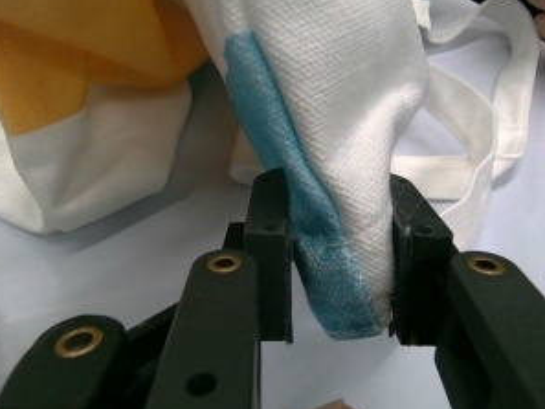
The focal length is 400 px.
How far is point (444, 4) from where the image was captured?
33.0cm

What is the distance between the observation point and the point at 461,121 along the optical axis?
214mm

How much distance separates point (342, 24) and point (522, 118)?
20.9 centimetres

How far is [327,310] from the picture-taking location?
9.1cm

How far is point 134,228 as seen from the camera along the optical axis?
155 mm

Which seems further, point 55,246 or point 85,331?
point 55,246

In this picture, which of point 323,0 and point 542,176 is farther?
point 542,176

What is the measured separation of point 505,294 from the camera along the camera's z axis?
2.49 inches

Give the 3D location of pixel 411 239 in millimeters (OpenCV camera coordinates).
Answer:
(28, 7, 79)

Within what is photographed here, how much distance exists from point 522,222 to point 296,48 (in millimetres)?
172

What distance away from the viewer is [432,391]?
0.134 meters

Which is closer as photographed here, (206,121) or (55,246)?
(55,246)

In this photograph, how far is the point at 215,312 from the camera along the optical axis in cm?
6.2

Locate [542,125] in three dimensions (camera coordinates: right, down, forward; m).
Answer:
(0.181, -0.053, 0.257)

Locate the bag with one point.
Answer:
[333,88]

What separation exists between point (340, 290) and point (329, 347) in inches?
2.24

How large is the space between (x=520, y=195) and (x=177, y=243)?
181 millimetres

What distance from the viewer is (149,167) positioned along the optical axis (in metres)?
0.164
